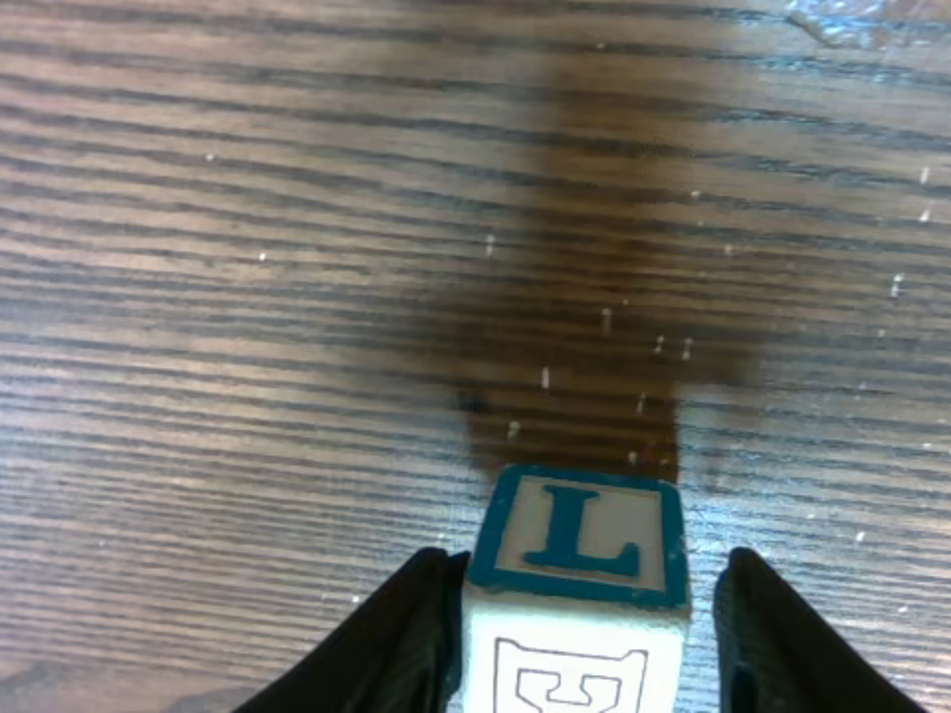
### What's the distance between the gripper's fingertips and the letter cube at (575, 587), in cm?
1.4 cm

